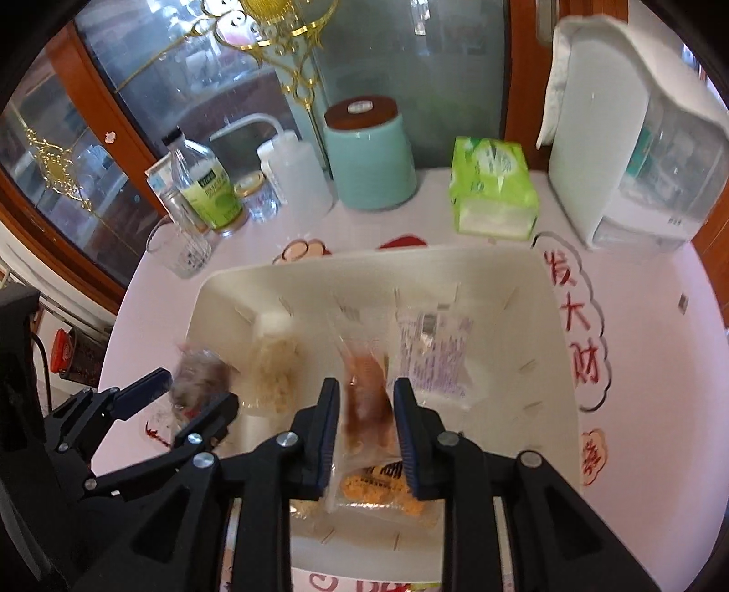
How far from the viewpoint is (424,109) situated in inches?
12.78

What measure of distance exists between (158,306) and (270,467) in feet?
1.46

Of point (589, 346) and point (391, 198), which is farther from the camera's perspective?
point (391, 198)

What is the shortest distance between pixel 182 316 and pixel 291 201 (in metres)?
0.23

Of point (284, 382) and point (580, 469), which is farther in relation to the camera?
point (284, 382)

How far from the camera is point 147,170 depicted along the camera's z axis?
33.6cm

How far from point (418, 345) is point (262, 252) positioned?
26.1 cm

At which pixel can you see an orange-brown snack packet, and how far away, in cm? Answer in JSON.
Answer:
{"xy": [369, 410], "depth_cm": 11.8}

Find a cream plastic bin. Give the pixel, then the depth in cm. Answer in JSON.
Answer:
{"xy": [365, 255], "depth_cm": 21.8}

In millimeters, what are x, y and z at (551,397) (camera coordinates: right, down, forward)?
(143, 65, 173)

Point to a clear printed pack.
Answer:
(438,360)

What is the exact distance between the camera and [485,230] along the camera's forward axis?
302 millimetres

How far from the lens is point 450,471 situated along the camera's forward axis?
2.55 inches

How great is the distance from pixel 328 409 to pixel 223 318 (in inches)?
8.61

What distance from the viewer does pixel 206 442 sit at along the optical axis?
0.10 m

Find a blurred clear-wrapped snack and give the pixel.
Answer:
[201,374]

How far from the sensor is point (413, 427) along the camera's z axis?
8.2 centimetres

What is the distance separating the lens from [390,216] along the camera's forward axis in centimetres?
34.8

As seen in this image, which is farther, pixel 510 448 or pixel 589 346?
pixel 589 346

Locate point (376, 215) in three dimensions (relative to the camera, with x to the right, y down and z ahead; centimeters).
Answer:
(1.4, -13.0, 35.3)

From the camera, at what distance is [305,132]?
351 millimetres
